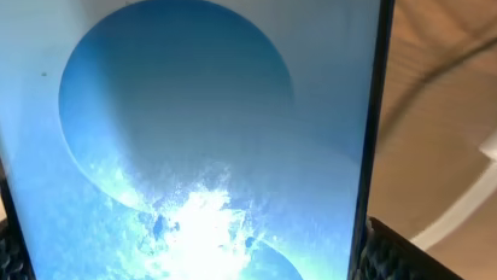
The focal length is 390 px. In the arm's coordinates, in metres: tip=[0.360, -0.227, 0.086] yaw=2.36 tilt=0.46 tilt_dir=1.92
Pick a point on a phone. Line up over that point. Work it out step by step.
Phone: pixel (170, 65)
Spot straight below the gripper: (191, 239)
Gap right in the picture: about -0.003 m
Gap up in the picture: about 0.049 m
Picture right, in the arm's axes = (cos(yaw), sin(yaw)) = (cos(2.36), sin(2.36)) = (-0.710, 0.704)
Picture up, in the arm's axes = (-sin(yaw), cos(yaw)) = (-0.704, -0.710)
Move = gap right * picture right + gap up * picture up = -0.003 * (-0.710, 0.704) + 0.049 * (-0.704, -0.710) = (-0.032, -0.037) m
Target = tip + move = (0.360, -0.227) + (-0.032, -0.037) = (0.328, -0.264) m
Length of the move = sqrt((-0.032)^2 + (-0.037)^2) = 0.049 m
Lined up already (within 0.02 m)? 0.049 >= 0.02, so no
